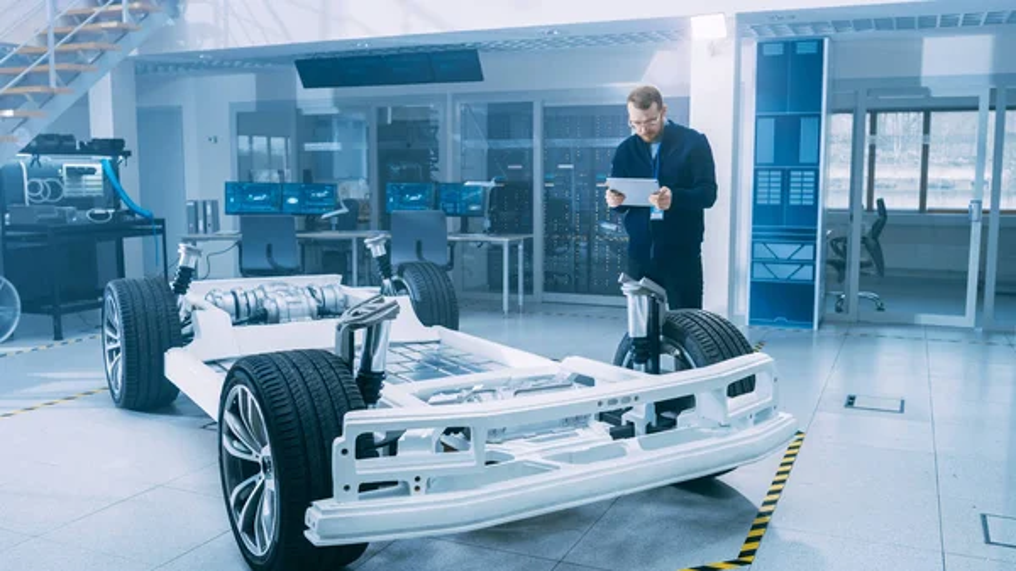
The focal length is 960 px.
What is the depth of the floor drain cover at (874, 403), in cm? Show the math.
Edge pixels: (844, 401), (905, 406)
Physical size ≈ 35.0 cm
Size in the image = √((905 - 844)² + (406 - 401)²) = 61 px
Distance from the camera = focal length × physical size / size in the image = 960 × 35.0 / 61 = 550.8 cm
